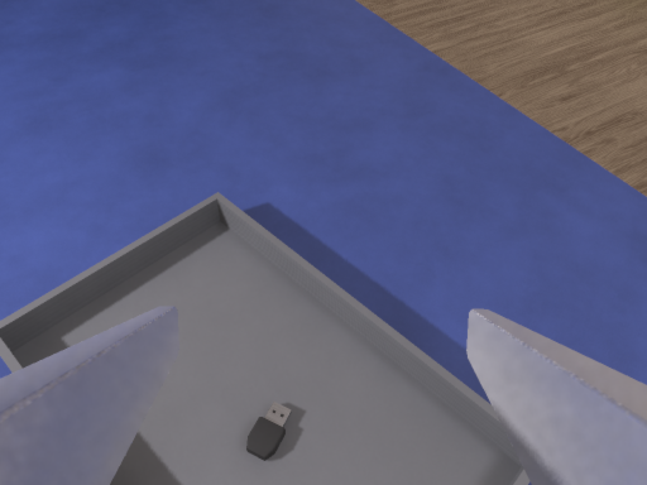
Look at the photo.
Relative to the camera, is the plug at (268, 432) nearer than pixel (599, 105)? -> Yes.
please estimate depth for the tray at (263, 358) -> Approximately 0.33 meters.
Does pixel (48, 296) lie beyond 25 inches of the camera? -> No.
